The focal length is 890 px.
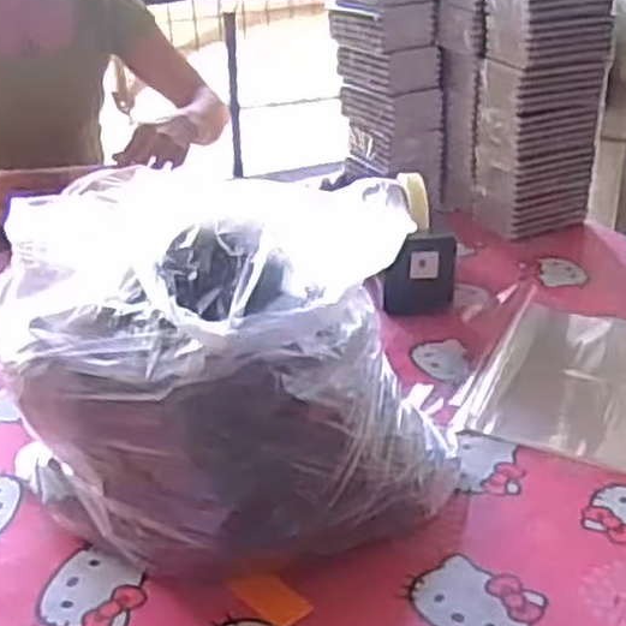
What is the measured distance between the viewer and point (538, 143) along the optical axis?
1110 mm

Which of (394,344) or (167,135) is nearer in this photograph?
(394,344)

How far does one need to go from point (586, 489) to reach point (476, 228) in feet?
1.806

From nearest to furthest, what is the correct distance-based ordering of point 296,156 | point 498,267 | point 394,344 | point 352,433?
point 352,433 < point 394,344 < point 498,267 < point 296,156

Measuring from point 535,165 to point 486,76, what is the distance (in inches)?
5.16

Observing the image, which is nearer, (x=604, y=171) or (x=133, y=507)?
(x=133, y=507)

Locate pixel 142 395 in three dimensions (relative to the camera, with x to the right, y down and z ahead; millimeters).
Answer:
(-108, 52, 566)

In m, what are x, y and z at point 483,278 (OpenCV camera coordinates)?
(0.201, -0.042, 1.048)

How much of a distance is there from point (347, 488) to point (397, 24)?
2.343 ft

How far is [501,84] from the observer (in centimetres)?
109.8

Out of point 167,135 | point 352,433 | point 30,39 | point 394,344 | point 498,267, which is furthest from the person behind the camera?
point 30,39

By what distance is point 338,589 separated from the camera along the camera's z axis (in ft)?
2.067

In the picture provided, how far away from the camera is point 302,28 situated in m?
1.983

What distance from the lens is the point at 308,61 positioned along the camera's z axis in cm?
202.0

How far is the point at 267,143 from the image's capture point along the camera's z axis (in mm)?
2038

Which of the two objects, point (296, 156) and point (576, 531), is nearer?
point (576, 531)

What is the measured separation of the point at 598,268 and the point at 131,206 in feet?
2.051

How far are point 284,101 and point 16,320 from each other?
1.480m

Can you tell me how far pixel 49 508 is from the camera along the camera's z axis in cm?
68.3

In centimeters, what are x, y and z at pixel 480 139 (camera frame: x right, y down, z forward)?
(22.2, -23.0, 116.6)

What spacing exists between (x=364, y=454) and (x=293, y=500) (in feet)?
0.211

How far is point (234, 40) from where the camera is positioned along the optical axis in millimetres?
1889

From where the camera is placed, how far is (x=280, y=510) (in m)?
0.588
